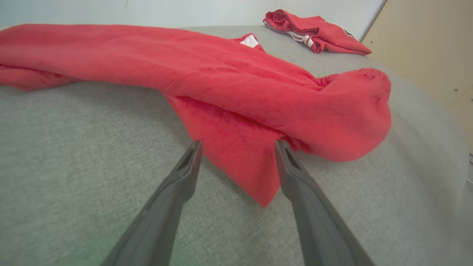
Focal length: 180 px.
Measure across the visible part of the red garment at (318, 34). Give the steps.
Actual size ≈ 19.5 cm
Edge pixels: (274, 11), (353, 53)
Size in pixels = sqrt((353 - 274)^2 + (53 - 11)^2) = 89 px
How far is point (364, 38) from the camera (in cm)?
108.3
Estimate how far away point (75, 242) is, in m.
0.09
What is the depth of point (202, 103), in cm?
13.8
